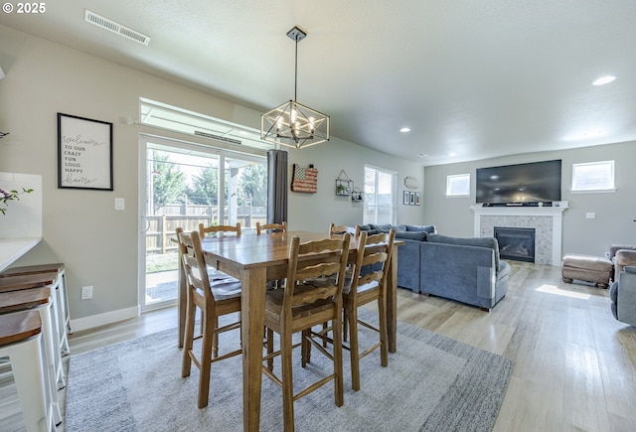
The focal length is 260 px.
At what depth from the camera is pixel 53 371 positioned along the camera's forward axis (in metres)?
1.47

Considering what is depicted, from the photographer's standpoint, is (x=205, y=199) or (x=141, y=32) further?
(x=205, y=199)

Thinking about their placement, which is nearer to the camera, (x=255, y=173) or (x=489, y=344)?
(x=489, y=344)

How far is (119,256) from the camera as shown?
107 inches

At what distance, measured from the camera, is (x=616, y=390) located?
174 centimetres

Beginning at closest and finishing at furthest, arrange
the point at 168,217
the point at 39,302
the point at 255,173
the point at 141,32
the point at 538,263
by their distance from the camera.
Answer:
the point at 39,302, the point at 141,32, the point at 168,217, the point at 255,173, the point at 538,263

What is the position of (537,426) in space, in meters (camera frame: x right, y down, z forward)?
(1.20, 1.16, 1.45)

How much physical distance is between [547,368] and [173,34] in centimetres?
391

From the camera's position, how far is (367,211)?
610 cm

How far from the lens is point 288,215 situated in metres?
4.24

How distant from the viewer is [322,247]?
1439 mm

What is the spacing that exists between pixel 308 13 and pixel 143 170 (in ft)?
7.64

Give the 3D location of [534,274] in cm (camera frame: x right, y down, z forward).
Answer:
(409, 111, 498)

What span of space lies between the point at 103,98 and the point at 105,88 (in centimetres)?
10

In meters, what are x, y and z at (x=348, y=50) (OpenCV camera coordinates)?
(0.27, -1.46, 2.31)

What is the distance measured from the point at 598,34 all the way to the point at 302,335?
321 cm

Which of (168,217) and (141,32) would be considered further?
(168,217)

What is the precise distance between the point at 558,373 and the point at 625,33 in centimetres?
262

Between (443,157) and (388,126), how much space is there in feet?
10.1

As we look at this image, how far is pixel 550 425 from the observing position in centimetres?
145

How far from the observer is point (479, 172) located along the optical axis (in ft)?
22.4

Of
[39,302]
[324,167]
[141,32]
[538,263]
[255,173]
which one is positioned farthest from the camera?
[538,263]

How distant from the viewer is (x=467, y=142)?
17.1 feet
